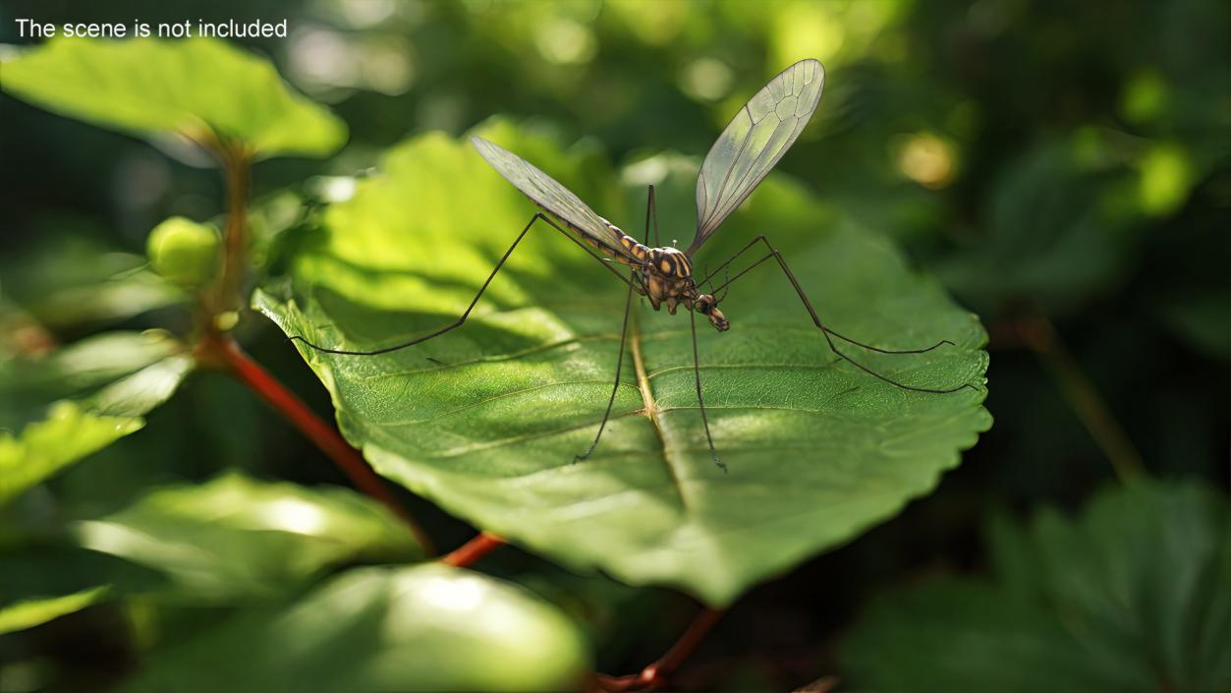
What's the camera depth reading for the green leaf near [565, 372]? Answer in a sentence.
It's roughly 9.8 cm from the lens.
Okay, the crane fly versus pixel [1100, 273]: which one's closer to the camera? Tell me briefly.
the crane fly
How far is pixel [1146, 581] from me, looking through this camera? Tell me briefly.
Somewhere near 12.0 cm.
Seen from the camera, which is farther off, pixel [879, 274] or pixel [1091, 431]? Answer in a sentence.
I think pixel [1091, 431].
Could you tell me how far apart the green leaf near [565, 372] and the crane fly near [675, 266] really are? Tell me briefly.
1.8 cm
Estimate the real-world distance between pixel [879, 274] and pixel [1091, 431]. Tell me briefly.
Around 4.5 cm, point to point.
